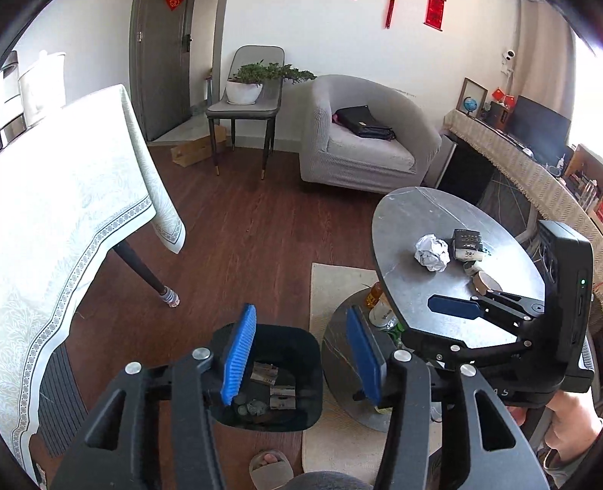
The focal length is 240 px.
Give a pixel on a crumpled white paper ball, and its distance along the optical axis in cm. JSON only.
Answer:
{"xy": [432, 252], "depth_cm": 28.1}

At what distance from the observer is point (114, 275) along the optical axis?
767 mm

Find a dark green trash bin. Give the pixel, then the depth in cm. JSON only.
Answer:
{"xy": [277, 379], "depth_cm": 61.6}

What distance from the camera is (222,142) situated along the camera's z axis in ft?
5.090

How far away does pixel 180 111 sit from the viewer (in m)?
2.039

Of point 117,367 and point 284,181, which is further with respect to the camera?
point 284,181

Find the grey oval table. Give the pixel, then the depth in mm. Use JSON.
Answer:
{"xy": [416, 226], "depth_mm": 371}

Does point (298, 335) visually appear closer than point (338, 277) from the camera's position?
Yes

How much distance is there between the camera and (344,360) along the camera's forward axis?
0.566m

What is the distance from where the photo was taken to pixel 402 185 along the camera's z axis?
118.9 centimetres

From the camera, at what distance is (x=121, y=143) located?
0.293 metres

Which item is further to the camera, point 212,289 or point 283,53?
point 283,53

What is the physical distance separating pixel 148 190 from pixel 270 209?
2.599 feet

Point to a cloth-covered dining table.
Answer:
(65, 211)

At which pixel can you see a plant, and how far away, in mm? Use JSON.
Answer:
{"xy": [248, 100], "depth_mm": 1162}

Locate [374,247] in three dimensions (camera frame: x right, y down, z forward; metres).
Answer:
(0.103, 0.003, 0.318)

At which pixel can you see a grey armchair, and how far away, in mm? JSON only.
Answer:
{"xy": [362, 146], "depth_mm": 1058}

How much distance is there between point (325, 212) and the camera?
1.220m

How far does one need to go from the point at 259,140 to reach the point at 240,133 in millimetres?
157

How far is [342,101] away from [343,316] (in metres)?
1.283

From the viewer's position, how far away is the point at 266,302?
2.665ft

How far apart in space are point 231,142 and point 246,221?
91.4 cm

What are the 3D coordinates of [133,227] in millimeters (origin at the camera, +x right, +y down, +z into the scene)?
(-332, -37, 377)
